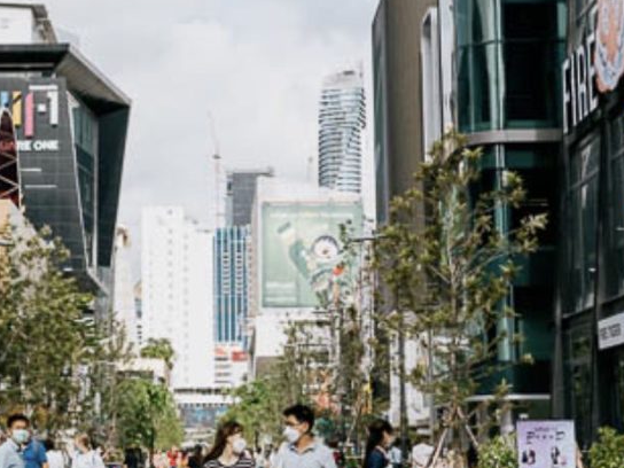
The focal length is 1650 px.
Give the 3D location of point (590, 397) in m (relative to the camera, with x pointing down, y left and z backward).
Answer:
(4.26, -7.22, -44.06)

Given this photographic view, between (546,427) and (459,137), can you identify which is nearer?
(546,427)

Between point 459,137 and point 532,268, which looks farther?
point 532,268

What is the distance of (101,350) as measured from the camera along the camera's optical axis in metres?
69.4

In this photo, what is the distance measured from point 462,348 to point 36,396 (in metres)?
20.2

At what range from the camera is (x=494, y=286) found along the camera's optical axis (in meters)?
35.1

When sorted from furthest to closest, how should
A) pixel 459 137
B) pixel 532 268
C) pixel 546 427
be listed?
pixel 532 268 > pixel 459 137 > pixel 546 427

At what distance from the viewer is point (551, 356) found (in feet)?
192

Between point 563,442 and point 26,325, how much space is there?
2929cm

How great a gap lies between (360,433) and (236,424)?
142 ft

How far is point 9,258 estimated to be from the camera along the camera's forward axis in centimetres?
4861

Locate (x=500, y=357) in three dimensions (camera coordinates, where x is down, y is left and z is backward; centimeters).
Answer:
(426, -648, -5799)

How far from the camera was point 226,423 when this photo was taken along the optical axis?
15.3m

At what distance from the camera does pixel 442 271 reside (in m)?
36.1

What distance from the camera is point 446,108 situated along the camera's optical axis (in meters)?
64.6

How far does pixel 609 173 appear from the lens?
41569mm

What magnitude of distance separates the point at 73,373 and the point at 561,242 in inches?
1135

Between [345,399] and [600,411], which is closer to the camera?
[600,411]

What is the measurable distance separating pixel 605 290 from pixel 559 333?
18.7ft

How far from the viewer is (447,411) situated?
3453 cm

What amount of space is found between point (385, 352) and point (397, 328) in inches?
353

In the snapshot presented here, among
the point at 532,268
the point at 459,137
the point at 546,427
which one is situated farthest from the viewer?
the point at 532,268

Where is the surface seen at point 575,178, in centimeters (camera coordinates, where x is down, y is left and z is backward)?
(-154, -720, -4627)
